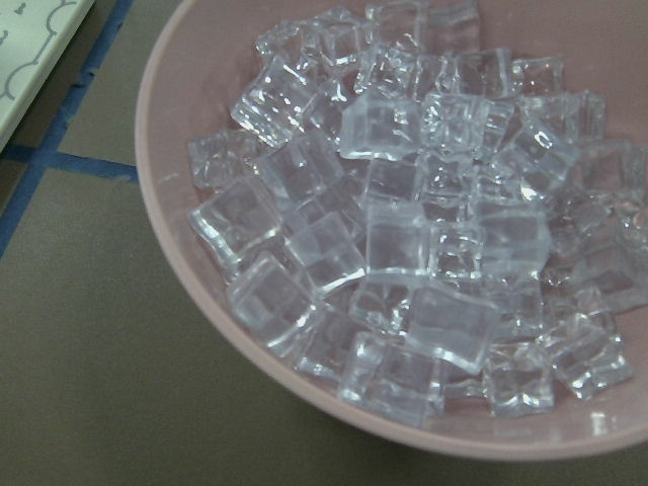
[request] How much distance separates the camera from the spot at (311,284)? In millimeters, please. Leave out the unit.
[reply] 151
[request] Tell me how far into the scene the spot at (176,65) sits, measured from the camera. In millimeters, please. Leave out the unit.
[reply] 159
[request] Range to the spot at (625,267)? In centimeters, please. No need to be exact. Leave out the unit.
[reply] 17
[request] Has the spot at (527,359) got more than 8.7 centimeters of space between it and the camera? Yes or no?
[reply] Yes.
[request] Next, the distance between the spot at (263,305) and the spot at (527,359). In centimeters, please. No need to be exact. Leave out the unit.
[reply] 9
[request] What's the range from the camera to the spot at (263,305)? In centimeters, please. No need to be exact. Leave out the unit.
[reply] 14
